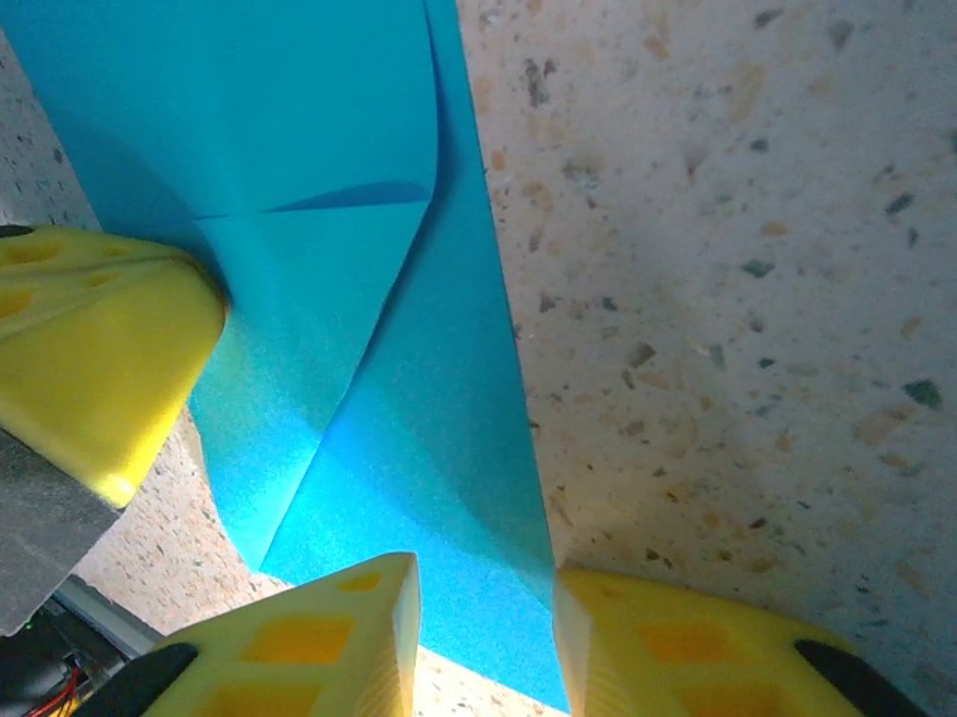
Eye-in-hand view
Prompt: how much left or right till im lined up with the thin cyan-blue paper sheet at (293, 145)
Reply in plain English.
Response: The lateral offset of the thin cyan-blue paper sheet at (293, 145) from the gripper fingertips is 1.1 inches to the left.

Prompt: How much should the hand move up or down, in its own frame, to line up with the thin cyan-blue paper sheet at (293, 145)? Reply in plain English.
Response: The up/down move of the end effector in its own frame that lines it up with the thin cyan-blue paper sheet at (293, 145) is 2.5 inches up.

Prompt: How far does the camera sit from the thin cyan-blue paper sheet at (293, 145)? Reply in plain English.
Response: The estimated depth of the thin cyan-blue paper sheet at (293, 145) from the camera is 3.3 inches.

